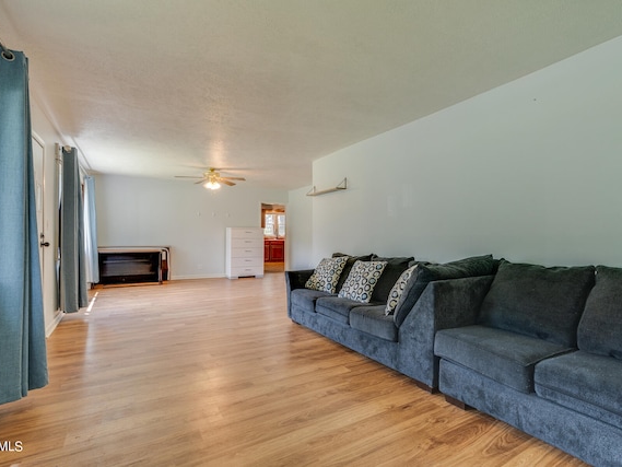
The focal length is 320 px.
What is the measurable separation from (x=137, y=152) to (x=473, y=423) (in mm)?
5552

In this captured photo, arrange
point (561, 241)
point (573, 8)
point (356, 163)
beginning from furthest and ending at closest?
point (356, 163) → point (561, 241) → point (573, 8)

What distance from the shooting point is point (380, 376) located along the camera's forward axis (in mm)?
2558

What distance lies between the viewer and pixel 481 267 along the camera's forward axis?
2609 millimetres

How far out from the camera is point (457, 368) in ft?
6.84

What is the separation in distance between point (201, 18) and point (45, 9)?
0.88 meters

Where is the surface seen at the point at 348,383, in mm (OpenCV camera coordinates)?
(284, 1139, 2434)

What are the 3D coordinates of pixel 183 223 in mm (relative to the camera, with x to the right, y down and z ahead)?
(-3186, -247, 8044)

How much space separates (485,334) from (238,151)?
418cm

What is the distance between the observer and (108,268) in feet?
23.3

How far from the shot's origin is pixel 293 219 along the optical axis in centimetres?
924

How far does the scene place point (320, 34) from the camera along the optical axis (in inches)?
81.6

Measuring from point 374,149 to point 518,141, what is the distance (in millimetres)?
1811

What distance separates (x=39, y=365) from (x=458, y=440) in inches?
103

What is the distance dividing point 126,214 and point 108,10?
6.46 m

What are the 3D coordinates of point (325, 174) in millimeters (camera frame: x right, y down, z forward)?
(237, -972, 5266)

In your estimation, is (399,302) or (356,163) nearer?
(399,302)

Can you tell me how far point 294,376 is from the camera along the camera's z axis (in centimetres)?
254

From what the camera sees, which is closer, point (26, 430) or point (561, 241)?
point (26, 430)

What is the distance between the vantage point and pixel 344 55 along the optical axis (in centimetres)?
232

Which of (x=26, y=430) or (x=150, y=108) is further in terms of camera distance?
(x=150, y=108)

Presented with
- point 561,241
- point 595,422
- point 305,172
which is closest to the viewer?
point 595,422

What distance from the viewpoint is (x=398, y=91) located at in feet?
9.46
